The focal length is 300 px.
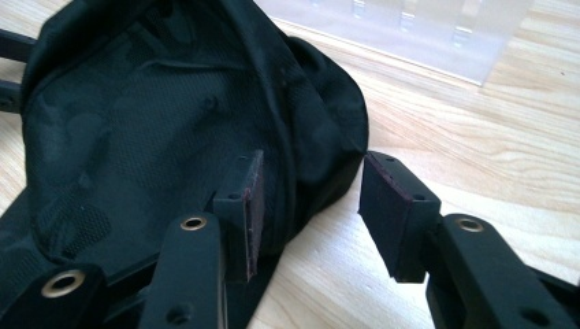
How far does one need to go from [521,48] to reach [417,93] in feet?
0.348

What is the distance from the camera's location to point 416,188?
7.8cm

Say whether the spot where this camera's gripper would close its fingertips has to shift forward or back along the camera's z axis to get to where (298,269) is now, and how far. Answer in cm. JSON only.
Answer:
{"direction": "forward", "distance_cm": 5.2}

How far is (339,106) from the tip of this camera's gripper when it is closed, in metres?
0.074

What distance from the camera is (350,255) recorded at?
0.547 ft

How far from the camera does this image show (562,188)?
7.03 inches

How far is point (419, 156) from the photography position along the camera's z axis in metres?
0.197

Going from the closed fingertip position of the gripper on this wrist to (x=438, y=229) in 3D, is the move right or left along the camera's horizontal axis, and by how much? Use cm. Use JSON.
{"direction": "right", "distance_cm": 2.7}

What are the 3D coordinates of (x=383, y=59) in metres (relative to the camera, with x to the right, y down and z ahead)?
(0.080, -0.088, 0.251)

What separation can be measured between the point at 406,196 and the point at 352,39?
0.747ft

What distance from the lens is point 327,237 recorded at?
0.568 ft

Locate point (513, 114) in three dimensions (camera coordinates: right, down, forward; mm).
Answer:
(160, -35, 210)

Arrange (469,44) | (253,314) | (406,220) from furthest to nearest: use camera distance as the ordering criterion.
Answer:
(469,44) > (253,314) > (406,220)

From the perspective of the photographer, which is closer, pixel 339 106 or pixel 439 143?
pixel 339 106

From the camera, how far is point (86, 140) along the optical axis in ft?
0.577

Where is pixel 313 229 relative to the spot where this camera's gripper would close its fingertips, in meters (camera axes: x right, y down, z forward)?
(0.006, 0.032, 0.064)

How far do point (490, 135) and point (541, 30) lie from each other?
136 millimetres

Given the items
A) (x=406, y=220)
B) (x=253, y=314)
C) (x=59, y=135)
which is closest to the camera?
(x=406, y=220)

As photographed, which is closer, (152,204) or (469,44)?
(152,204)

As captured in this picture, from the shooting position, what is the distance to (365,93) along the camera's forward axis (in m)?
0.231

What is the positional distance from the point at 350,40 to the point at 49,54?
0.742 ft

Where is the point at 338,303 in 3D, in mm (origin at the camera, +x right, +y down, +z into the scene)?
(25, 72, 154)

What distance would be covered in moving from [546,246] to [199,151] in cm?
19.6

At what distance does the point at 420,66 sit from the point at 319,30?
0.321ft

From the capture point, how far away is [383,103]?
0.737 ft

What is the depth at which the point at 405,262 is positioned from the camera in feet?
0.257

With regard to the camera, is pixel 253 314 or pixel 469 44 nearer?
pixel 253 314
